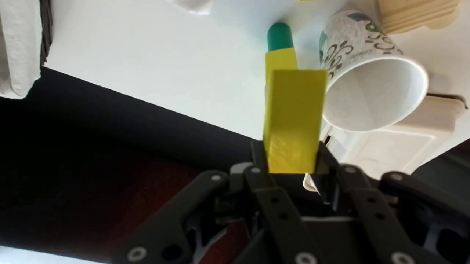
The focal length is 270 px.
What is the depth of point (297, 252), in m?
0.072
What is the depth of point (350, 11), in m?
0.290
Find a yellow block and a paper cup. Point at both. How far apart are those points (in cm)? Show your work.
Yellow block: pixel (297, 86), depth ~ 14.2 cm
Paper cup: pixel (377, 79), depth ~ 29.1 cm
Difference in the image plane ~ 12.4 cm
Depth difference = 29.1 - 14.2 = 14.9 cm
Straight-line distance = sqrt(difference in the image plane**2 + depth difference**2) = sqrt(12.4**2 + 14.9**2) = 19.4 cm
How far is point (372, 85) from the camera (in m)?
0.294
